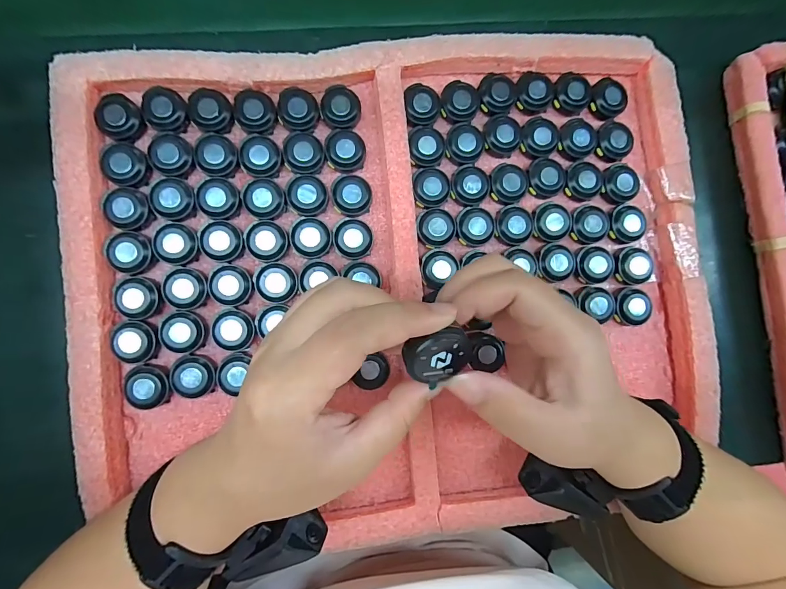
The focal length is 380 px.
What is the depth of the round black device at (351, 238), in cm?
27.9
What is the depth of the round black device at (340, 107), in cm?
27.9
